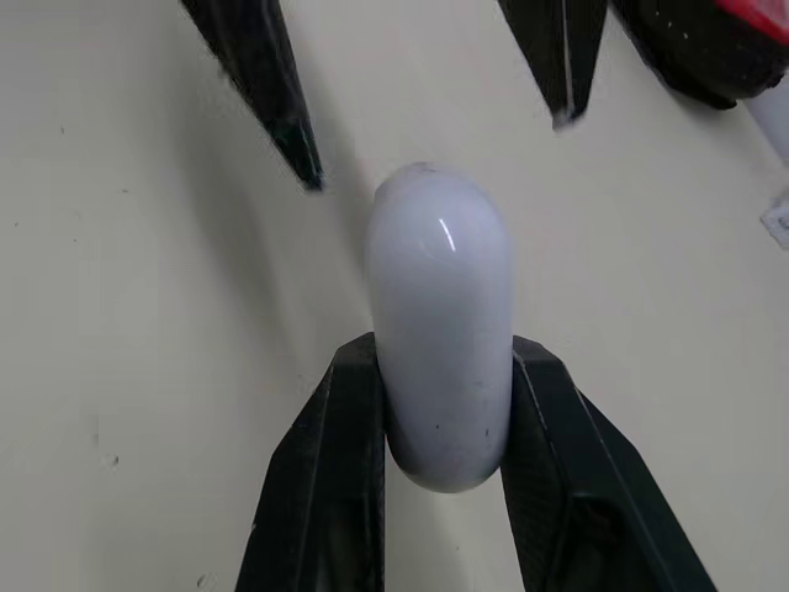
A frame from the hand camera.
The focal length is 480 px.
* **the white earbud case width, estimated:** 2.0 cm.
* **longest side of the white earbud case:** 5.0 cm.
